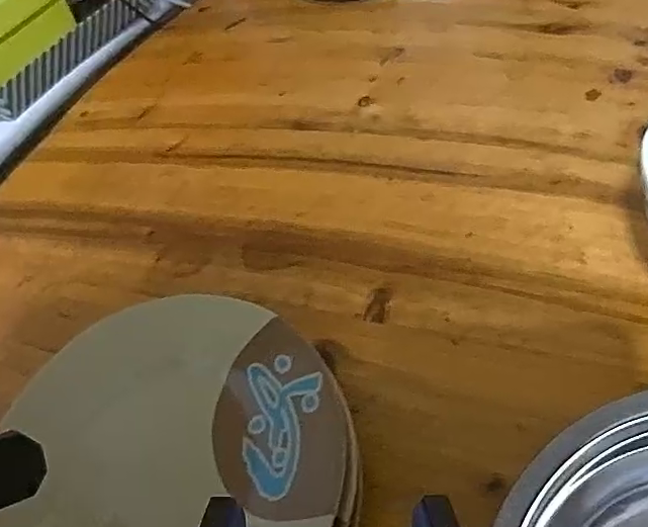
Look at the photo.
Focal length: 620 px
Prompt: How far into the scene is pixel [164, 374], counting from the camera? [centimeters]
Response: 24 cm.

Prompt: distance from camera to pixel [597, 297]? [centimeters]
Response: 24 cm.

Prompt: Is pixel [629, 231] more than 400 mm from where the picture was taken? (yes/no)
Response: No.

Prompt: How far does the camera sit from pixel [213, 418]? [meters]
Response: 0.22 m.

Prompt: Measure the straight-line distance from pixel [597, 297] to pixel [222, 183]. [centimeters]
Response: 22 cm.

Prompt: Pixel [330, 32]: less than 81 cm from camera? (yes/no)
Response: Yes.

